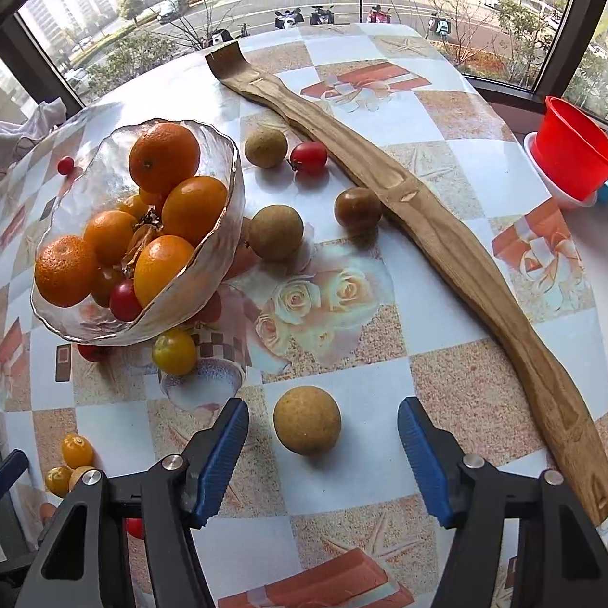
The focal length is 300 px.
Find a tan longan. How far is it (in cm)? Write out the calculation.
Position in the image: (306, 420)
Opposite edges: (273, 423), (341, 418)
Size in pixels = √((341 − 273)² + (423 − 418)²) = 68 px
Actual size ≈ 2.5 cm
Distance from the camera = focal length × actual size ÷ size in pixels = 300 × 2.5 ÷ 68 = 11.0 cm
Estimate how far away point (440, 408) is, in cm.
12.0
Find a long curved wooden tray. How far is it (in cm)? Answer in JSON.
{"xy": [464, 270], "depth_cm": 12.1}
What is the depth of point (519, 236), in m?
0.131
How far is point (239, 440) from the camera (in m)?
0.099
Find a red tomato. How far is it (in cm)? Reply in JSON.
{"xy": [125, 301], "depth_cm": 12.0}
